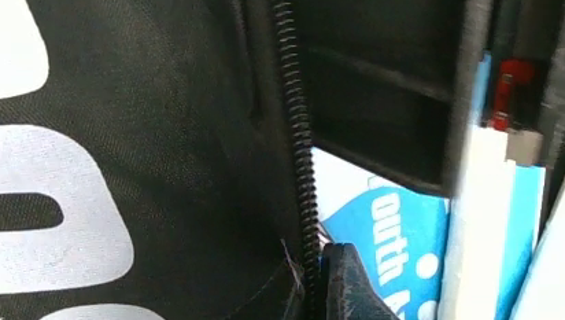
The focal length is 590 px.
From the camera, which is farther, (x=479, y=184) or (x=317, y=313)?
(x=479, y=184)

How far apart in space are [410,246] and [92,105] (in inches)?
5.68

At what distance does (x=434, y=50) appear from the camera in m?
0.115

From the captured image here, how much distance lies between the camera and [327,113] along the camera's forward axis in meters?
0.141

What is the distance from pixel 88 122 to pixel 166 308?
0.069m

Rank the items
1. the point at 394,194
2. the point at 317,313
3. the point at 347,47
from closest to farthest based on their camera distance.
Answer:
1. the point at 317,313
2. the point at 347,47
3. the point at 394,194

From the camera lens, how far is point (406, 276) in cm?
26.0

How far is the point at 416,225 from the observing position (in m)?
0.256

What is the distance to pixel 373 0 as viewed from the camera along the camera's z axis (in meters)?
0.118

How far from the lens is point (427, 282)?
26.6 cm

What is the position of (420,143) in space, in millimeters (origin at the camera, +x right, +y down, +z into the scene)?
(31, -4, 128)

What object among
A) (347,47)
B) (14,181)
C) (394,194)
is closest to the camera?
(347,47)

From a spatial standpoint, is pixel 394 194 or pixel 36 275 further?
pixel 394 194

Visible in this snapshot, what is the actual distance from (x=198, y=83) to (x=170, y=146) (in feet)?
0.075

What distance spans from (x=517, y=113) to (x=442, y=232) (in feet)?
0.531

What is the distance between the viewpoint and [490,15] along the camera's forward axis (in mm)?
100

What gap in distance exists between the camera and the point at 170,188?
20.0 centimetres

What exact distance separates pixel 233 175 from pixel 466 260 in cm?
12.5

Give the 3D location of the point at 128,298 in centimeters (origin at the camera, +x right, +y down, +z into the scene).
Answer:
(-5.1, 4.7, 20.7)

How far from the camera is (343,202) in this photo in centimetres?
23.3

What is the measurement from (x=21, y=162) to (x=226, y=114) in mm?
62

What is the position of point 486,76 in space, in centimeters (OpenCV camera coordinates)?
(3.8, -1.6, 10.7)
